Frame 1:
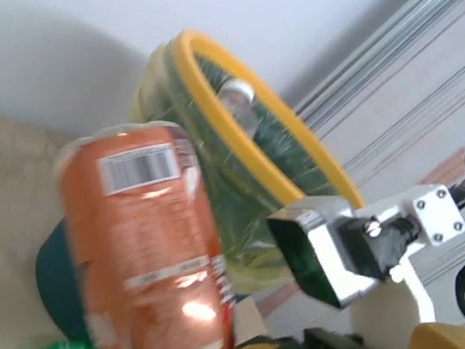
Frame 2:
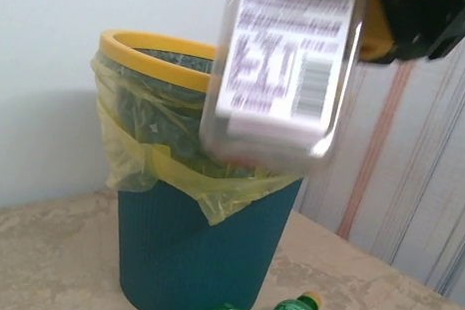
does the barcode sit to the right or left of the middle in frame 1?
left
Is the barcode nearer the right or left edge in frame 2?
right
